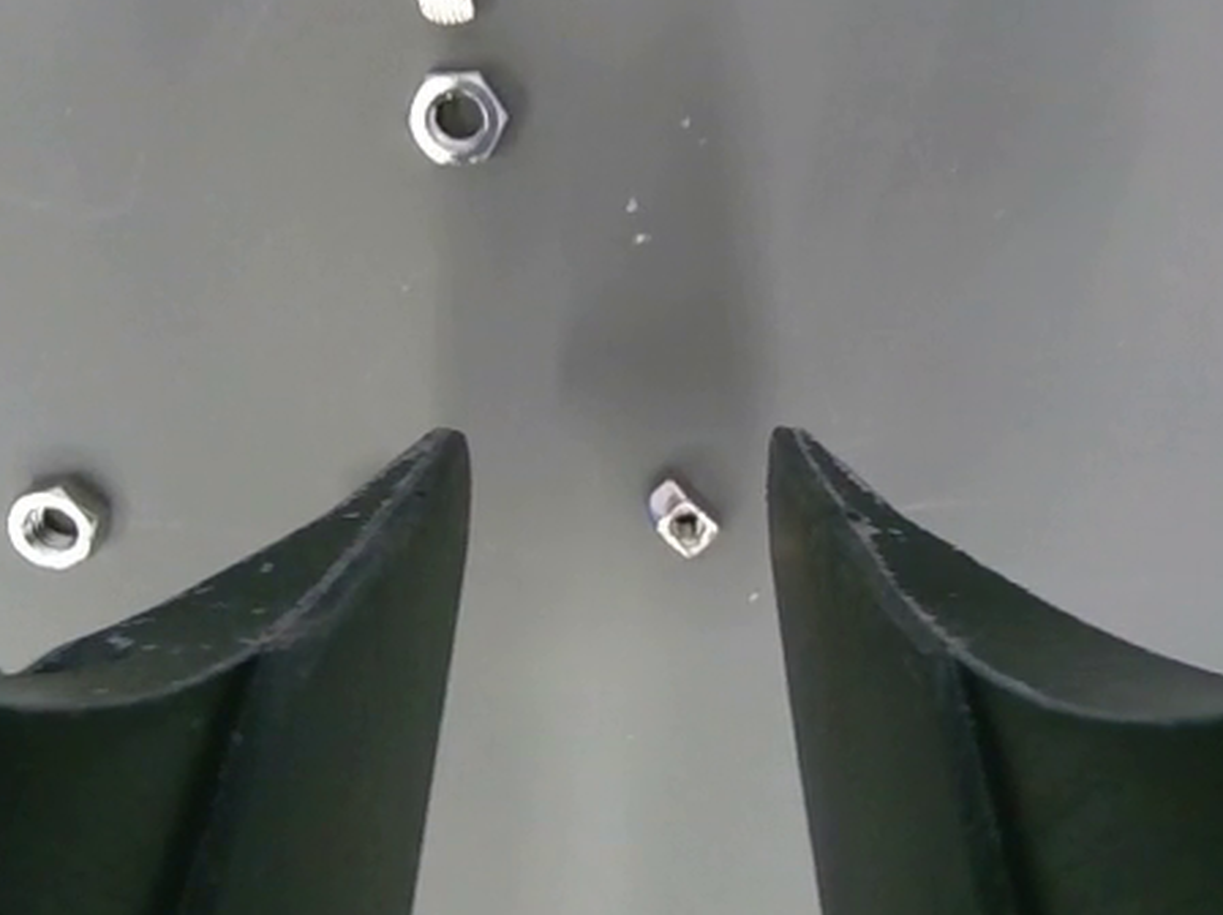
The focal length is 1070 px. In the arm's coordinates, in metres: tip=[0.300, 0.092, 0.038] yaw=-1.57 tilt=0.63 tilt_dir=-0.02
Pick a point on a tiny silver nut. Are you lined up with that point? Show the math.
Tiny silver nut: at (58, 518)
Going straight down, the gripper lands at: (615, 394)
Error right in the picture ≈ -0.094 m
Error up in the picture ≈ -0.023 m
Picture right, in the arm's axes = (cos(yaw), sin(yaw)) = (cos(-1.57), sin(-1.57)) = (0.001, -1.000)
Picture up, in the arm's axes = (-sin(yaw), cos(yaw)) = (1.000, 0.001)
Move = error right * picture right + error up * picture up = -0.094 * (0.001, -1.000) + (-0.023) * (1.000, 0.001) = (-0.023, 0.094) m
Target = tip + move = (0.300, 0.092) + (-0.023, 0.094) = (0.277, 0.186) m
Length of the move = sqrt((-0.023)^2 + 0.094^2) = 0.097 m
Lined up (within 0.02 m)? 0.097 >= 0.02, so no
